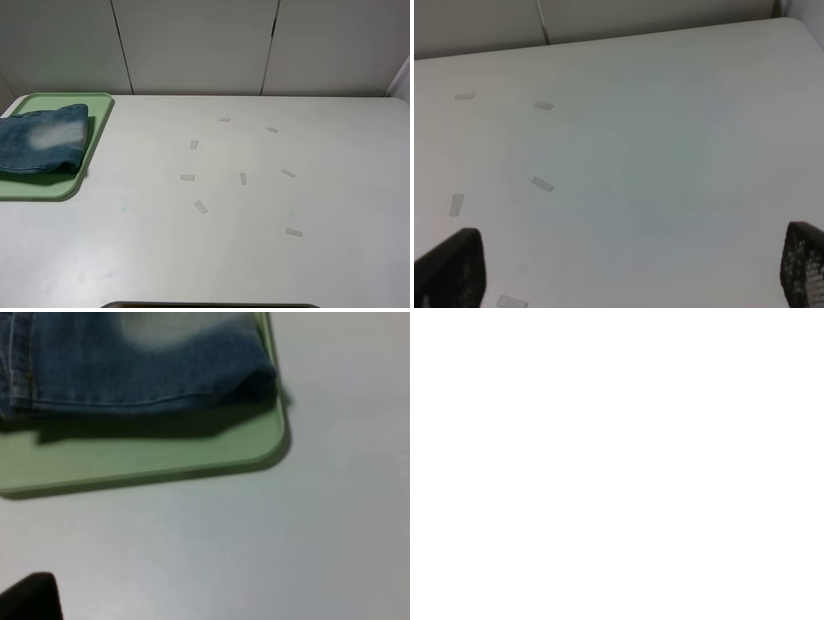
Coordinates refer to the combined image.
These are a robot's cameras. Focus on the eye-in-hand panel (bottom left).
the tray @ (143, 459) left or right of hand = left
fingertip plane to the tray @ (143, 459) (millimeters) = 252
